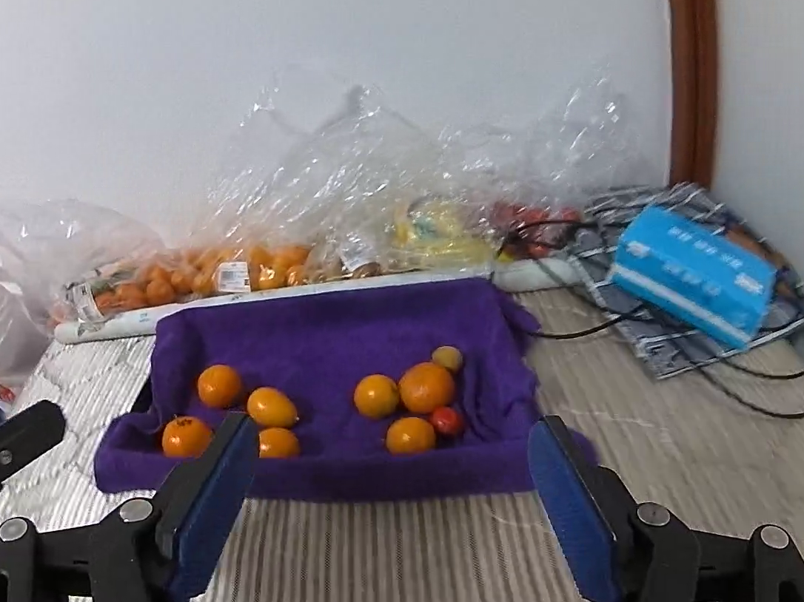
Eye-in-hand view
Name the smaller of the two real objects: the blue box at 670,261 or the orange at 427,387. The orange
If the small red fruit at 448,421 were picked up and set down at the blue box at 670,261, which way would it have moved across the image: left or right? Right
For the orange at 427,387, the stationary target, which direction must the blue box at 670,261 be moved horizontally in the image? Left
